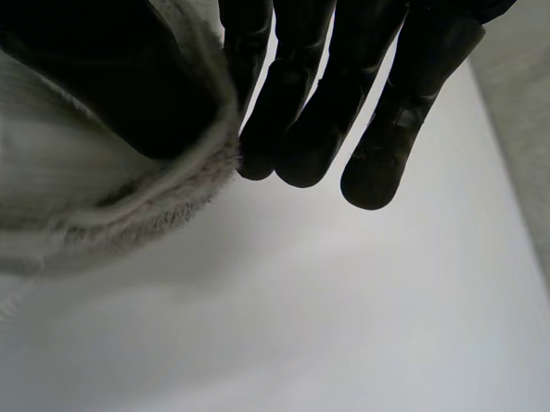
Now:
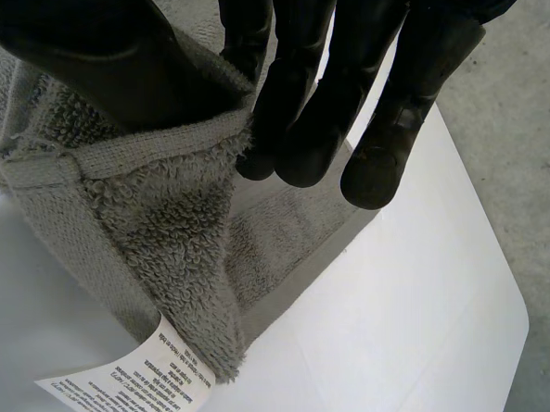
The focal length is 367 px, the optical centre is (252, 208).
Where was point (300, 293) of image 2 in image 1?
out of view
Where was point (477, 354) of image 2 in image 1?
out of view
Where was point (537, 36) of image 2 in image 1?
out of view
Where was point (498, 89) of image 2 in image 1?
out of view
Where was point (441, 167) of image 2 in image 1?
[516, 288]
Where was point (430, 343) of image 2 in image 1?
out of view
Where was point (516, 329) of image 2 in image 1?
out of view
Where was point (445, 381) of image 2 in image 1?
out of view
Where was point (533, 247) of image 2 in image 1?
out of view
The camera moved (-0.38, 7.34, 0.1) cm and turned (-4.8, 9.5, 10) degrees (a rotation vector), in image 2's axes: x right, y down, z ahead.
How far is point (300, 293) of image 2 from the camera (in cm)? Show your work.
Same point in image 1: out of view, so can't triangulate
Depth by eye ≈ 26.4 cm
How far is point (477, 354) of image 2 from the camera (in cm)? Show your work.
Same point in image 1: out of view, so can't triangulate
Depth by eye ≈ 43.2 cm
